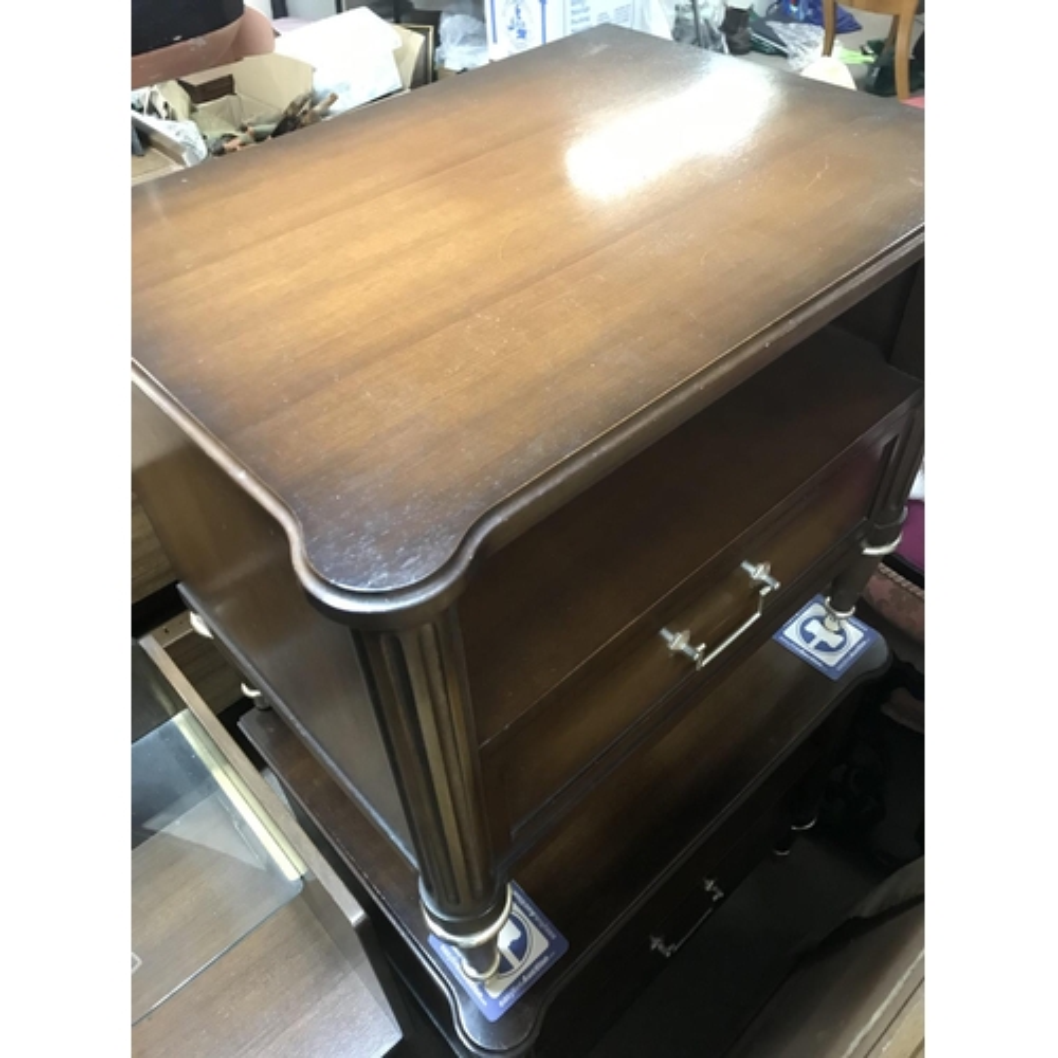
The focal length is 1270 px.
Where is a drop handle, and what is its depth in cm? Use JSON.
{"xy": [703, 650], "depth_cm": 95.9}
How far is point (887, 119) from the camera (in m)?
0.987
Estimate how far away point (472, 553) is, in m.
0.704
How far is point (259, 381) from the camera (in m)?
0.784
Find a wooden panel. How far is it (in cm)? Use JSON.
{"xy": [506, 286], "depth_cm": 83.9}
